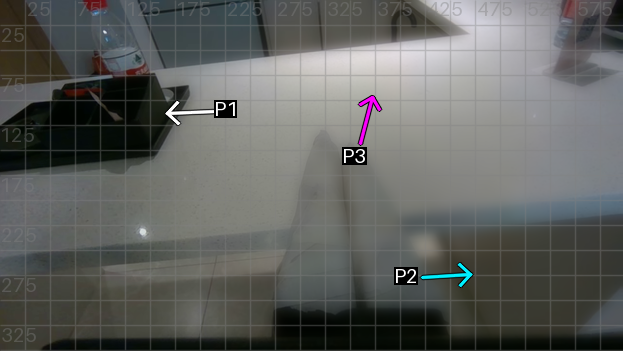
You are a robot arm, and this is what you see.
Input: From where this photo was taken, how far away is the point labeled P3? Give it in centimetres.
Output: 60.3 cm
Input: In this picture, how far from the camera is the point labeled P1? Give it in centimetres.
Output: 58.2 cm
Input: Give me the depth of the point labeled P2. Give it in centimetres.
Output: 110.9 cm
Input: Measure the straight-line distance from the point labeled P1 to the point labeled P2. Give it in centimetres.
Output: 107.6 cm
